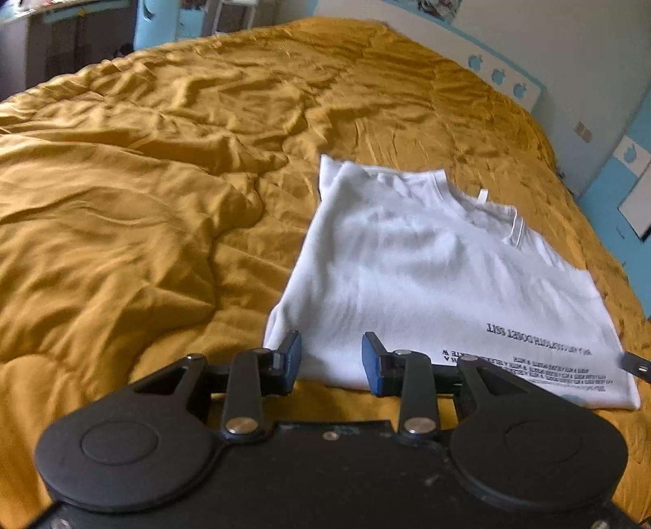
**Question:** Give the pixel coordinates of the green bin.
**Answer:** The camera can't see the green bin from here.

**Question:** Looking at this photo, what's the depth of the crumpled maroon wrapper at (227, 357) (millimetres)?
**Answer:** I'd need a view that shows the crumpled maroon wrapper, and this one doesn't.

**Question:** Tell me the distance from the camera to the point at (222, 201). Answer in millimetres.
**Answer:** roughly 236 mm

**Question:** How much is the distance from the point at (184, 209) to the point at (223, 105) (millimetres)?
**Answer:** roughly 272 mm

